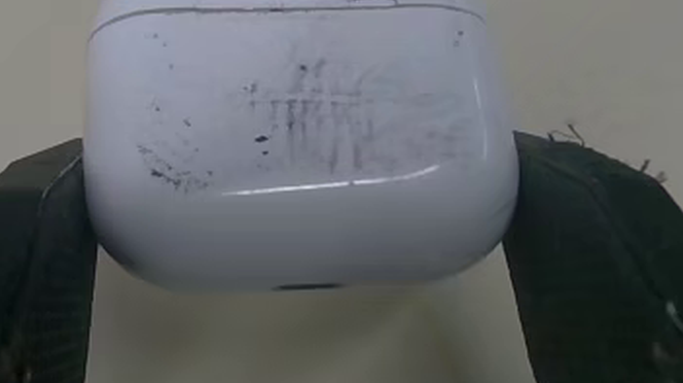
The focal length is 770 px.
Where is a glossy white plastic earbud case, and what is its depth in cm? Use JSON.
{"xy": [300, 117], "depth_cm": 8.4}
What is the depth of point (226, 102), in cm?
8.4
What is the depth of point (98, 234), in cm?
8.7
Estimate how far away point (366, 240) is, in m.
0.082
